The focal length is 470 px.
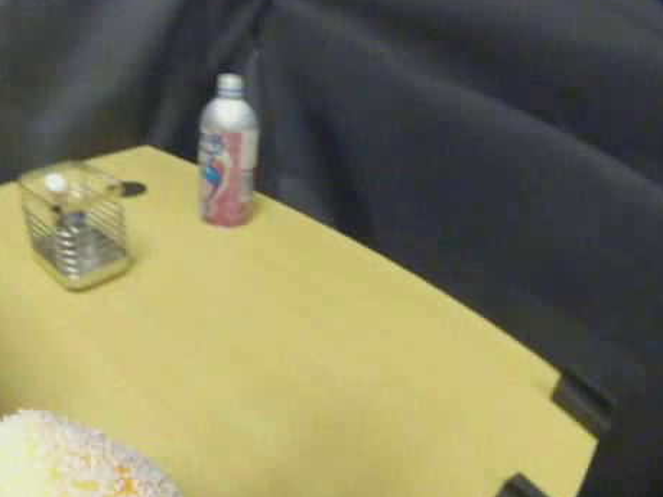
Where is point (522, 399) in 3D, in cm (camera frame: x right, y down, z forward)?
(19.4, 14.1, 40.7)

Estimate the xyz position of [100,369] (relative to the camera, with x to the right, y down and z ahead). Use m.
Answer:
(-0.167, 0.100, 0.304)

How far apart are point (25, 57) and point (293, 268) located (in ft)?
1.59

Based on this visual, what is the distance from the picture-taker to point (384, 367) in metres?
0.39

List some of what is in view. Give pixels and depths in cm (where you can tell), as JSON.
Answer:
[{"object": "clear square container", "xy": [74, 227]}, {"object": "tabletop", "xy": [289, 389], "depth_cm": 33.9}, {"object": "small bottle", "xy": [227, 153], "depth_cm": 49.5}]

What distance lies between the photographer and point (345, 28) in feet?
2.71

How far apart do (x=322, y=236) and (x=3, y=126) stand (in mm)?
463

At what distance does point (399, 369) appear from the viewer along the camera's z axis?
397mm

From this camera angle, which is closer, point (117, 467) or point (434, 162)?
point (117, 467)

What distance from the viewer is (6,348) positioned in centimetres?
29.4

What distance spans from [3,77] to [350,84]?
597 mm

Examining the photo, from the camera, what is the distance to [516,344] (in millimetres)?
492

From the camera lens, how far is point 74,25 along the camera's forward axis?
54.9 cm

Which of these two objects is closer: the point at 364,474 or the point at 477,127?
the point at 364,474

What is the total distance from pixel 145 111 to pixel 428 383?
24.98 inches

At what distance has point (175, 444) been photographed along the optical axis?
10.35 inches

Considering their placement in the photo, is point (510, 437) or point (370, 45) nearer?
point (510, 437)

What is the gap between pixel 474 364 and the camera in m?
0.43
